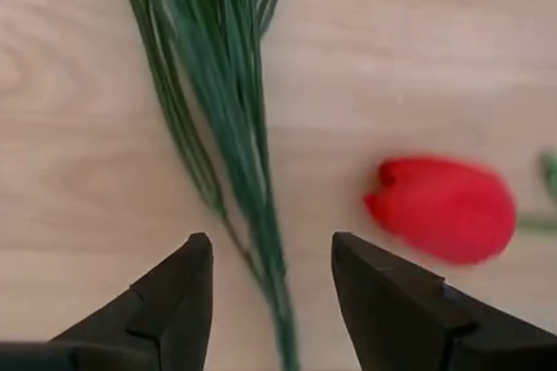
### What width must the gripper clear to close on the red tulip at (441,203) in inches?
Approx. 1.2 in

